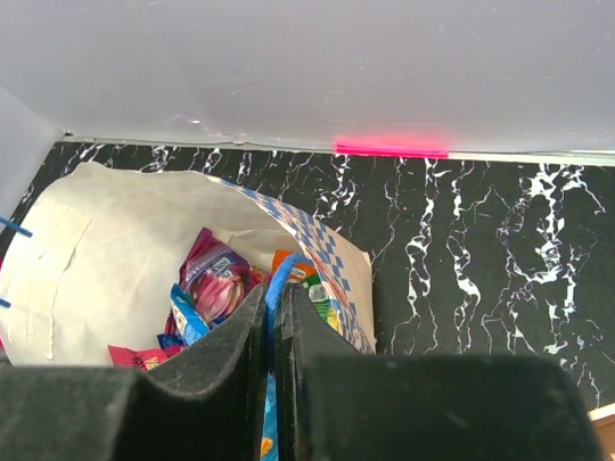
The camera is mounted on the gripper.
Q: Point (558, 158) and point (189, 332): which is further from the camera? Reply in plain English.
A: Farther: point (558, 158)
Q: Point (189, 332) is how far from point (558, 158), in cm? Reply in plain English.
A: Best guess: 47.4 cm.
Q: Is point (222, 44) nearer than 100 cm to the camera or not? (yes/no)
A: Yes
